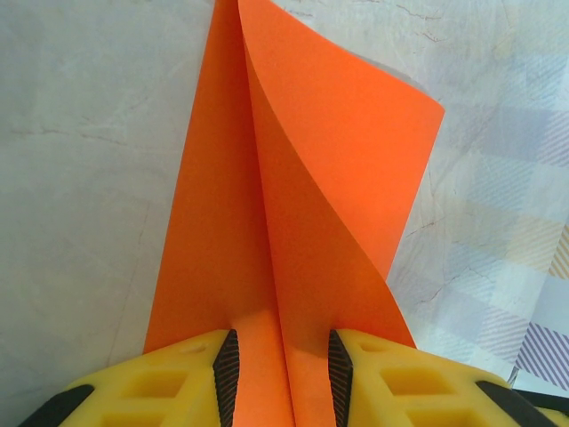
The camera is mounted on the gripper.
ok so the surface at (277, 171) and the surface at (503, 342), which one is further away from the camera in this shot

surface at (503, 342)

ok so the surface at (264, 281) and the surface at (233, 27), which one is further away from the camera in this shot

surface at (264, 281)

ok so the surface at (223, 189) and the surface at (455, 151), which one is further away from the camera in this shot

surface at (455, 151)

